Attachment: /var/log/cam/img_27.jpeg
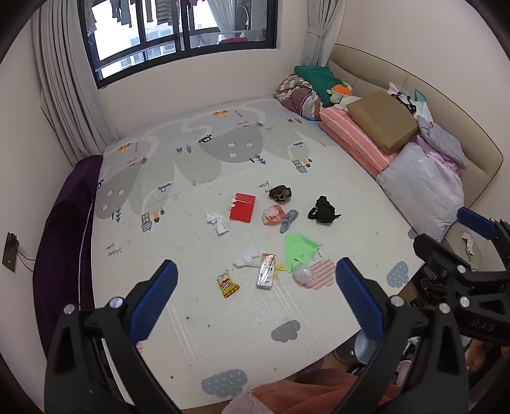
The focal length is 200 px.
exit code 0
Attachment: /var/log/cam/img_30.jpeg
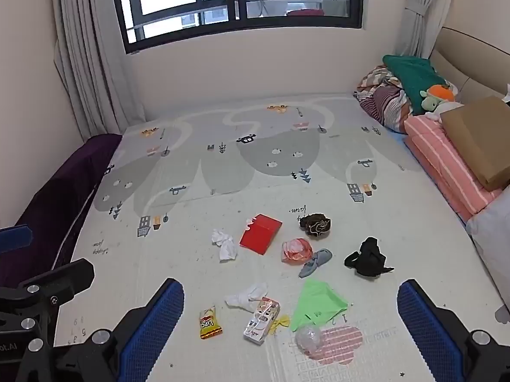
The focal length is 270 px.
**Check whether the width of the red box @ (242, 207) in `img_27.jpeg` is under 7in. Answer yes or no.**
yes

